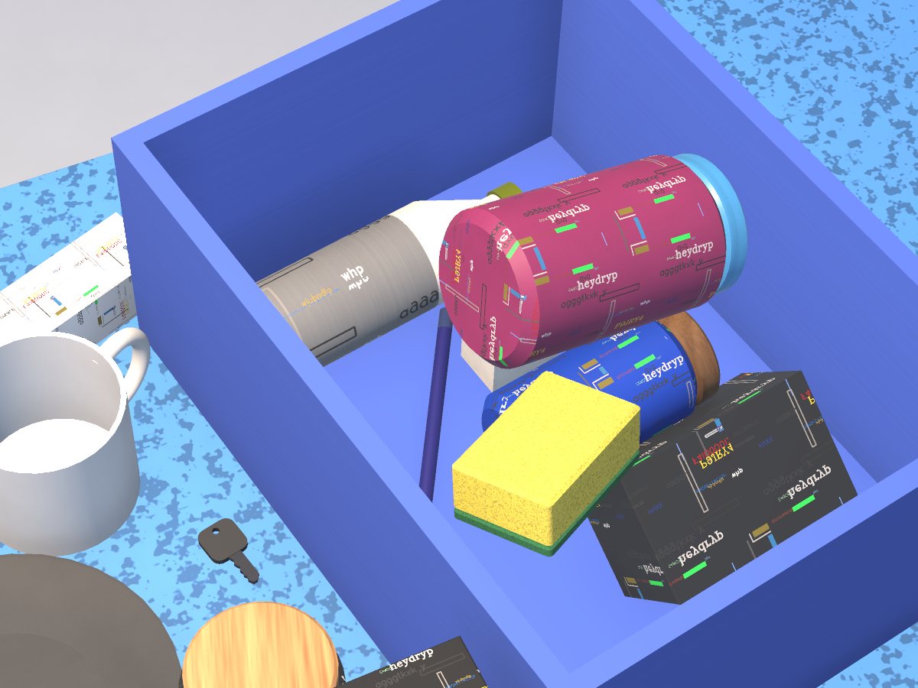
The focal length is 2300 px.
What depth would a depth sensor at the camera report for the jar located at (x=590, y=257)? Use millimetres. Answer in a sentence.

Its depth is about 1128 millimeters.

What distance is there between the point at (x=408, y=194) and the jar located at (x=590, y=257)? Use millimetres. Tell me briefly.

Around 279 millimeters, point to point.

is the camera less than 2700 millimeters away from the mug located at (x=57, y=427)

Yes

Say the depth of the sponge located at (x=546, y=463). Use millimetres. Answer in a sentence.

I'd say 1093 millimeters.

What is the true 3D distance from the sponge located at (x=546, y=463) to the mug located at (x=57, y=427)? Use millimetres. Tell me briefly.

Approximately 335 millimeters.

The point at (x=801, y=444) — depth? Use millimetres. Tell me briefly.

1212 millimeters or so.

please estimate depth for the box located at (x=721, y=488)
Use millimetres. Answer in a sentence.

Its depth is about 1193 millimeters.

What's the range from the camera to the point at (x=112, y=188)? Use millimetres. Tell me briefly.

Depth: 1405 millimeters.

